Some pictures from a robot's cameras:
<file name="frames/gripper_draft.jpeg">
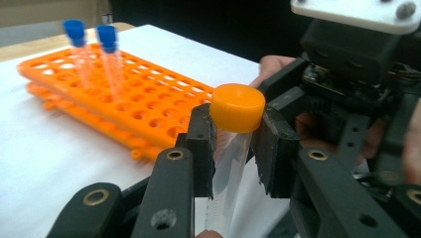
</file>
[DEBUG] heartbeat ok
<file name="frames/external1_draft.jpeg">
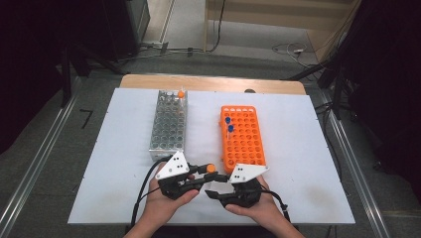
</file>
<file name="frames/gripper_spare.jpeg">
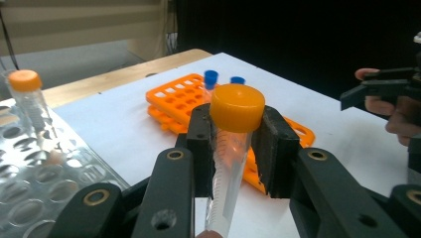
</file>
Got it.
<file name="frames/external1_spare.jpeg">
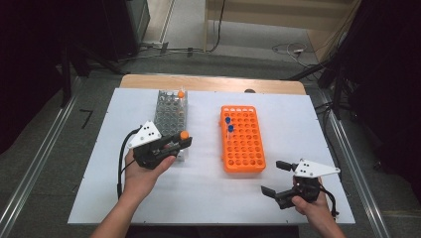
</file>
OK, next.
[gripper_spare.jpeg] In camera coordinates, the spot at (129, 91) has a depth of 42.3 centimeters.
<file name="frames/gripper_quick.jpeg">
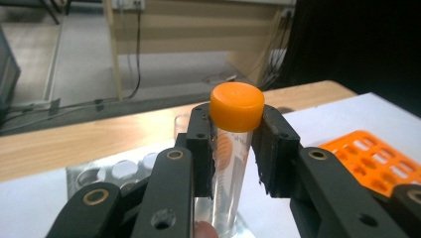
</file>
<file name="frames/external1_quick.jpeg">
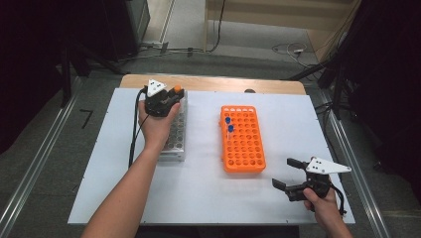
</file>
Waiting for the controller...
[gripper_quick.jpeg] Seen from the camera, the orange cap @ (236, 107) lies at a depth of 8.4 centimeters.
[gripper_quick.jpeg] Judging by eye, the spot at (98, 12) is 325.7 centimeters from the camera.
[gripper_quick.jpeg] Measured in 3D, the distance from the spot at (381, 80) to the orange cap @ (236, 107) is 125.3 centimeters.
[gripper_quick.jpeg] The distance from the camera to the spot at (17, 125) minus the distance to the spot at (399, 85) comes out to 24.9 centimeters.
